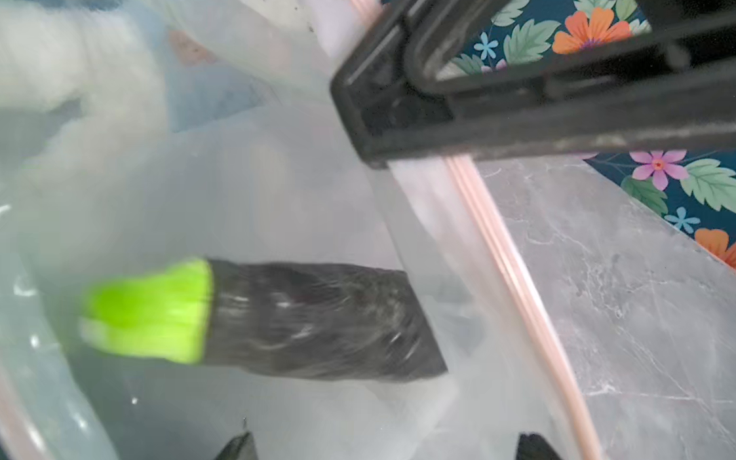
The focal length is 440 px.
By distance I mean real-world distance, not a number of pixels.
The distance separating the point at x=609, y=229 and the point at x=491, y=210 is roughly 16 in.
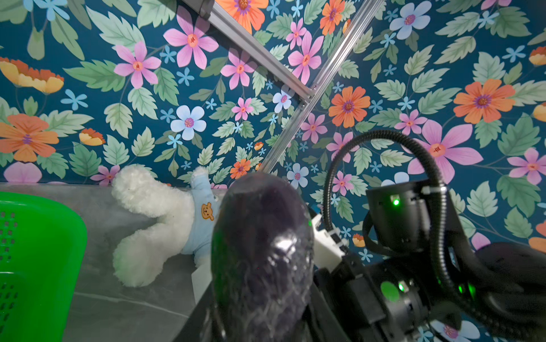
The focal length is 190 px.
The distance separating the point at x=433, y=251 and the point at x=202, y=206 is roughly 14 in.
